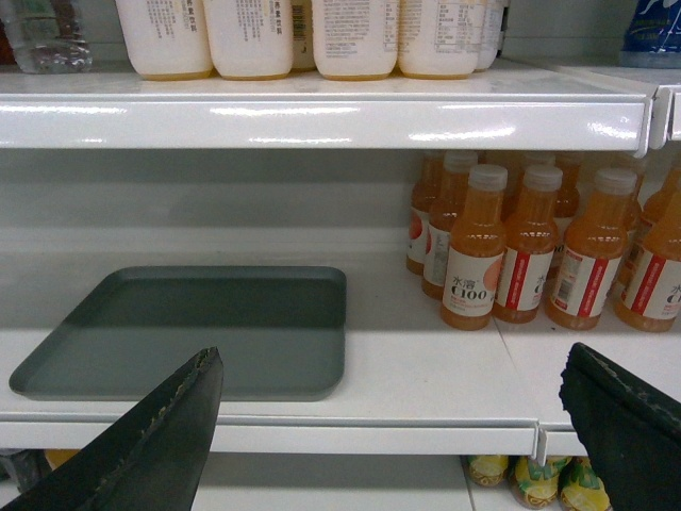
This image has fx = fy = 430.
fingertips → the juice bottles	44 centimetres
